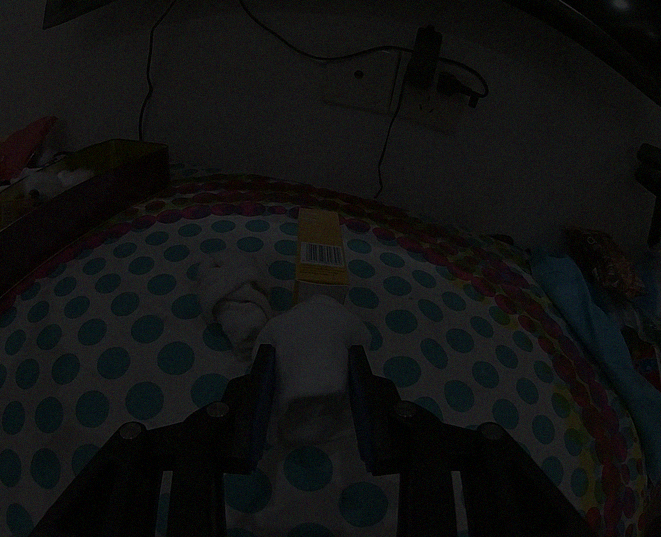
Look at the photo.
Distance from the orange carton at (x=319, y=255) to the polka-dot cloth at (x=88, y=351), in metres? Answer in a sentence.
A string stretched from the polka-dot cloth at (x=88, y=351) to the orange carton at (x=319, y=255) would measure 0.166 m.
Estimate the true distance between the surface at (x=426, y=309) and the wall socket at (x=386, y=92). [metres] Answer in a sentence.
Measured point to point, the surface at (x=426, y=309) and the wall socket at (x=386, y=92) are 0.253 m apart.
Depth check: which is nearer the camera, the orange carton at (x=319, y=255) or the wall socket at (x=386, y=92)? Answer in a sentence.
The orange carton at (x=319, y=255) and the wall socket at (x=386, y=92) differ in depth, and the closer of them is the orange carton.
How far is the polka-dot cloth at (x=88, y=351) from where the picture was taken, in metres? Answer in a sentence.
The polka-dot cloth at (x=88, y=351) has a depth from the camera of 0.137 m.
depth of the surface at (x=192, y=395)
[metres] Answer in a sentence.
Relative to the camera, the surface at (x=192, y=395) sits at a depth of 0.138 m.
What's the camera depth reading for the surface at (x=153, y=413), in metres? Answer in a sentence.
The z-distance from the camera to the surface at (x=153, y=413) is 0.122 m.
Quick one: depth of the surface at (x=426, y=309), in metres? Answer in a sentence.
The distance from the camera to the surface at (x=426, y=309) comes out to 0.228 m.
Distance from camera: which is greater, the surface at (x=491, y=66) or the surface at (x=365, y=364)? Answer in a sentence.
Measured from the camera, the farther of the surface at (x=491, y=66) and the surface at (x=365, y=364) is the surface at (x=491, y=66).
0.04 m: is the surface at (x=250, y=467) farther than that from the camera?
Yes.
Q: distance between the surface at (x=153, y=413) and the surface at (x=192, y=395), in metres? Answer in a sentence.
The estimated distance from the surface at (x=192, y=395) to the surface at (x=153, y=413) is 0.026 m.
